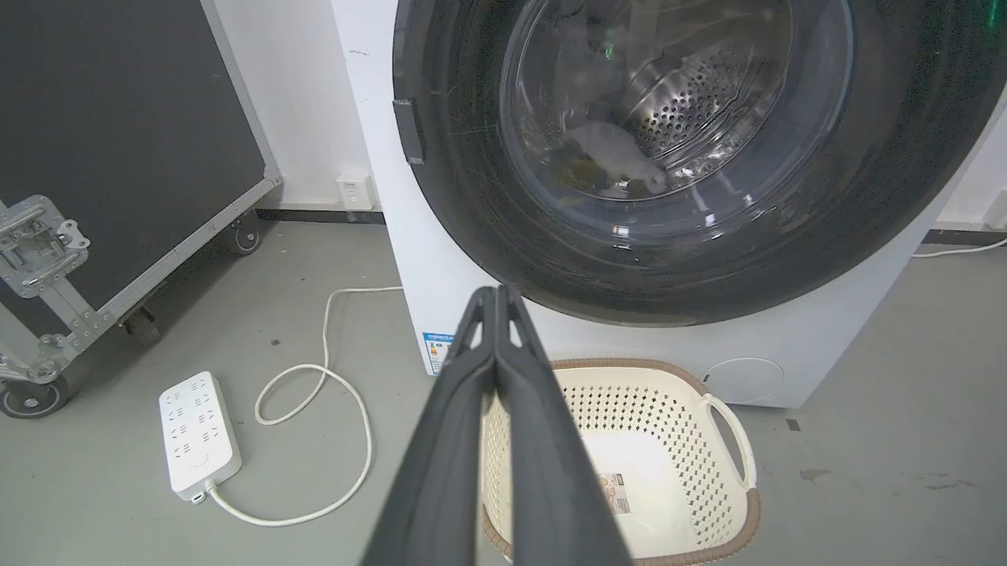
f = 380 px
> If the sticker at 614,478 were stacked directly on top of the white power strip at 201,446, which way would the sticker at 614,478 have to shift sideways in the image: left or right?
left
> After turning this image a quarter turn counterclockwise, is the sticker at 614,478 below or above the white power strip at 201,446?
above
